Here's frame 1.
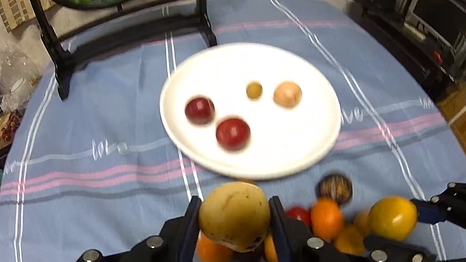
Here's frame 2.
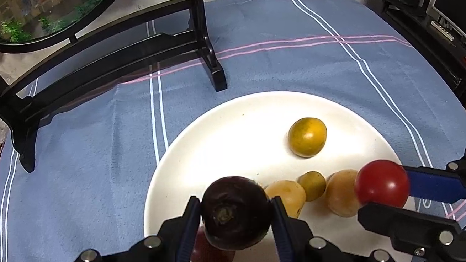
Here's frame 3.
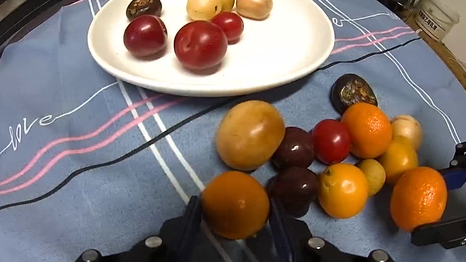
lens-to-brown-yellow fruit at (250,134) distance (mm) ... 120
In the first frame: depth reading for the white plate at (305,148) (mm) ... 273
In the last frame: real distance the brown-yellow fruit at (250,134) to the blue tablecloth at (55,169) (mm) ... 147
